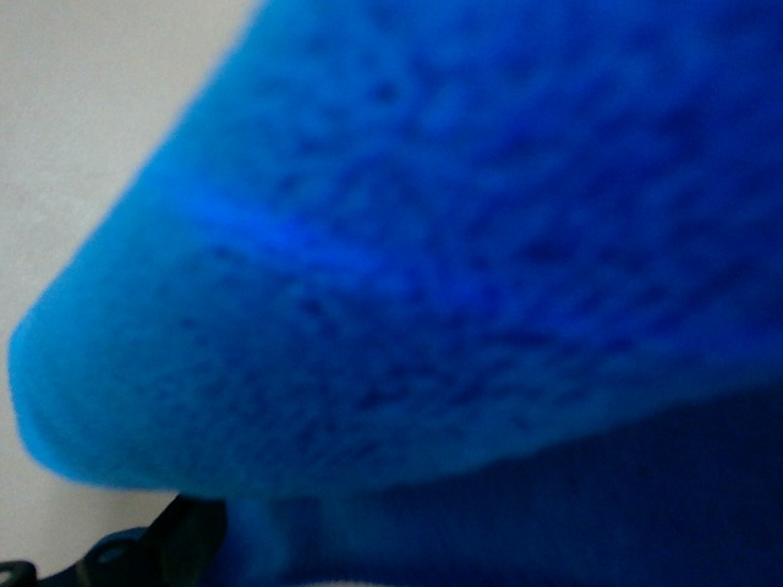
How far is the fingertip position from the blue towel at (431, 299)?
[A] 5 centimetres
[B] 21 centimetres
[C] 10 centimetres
[C] 10 centimetres

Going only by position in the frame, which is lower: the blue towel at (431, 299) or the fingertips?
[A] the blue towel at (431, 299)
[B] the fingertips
[B] the fingertips

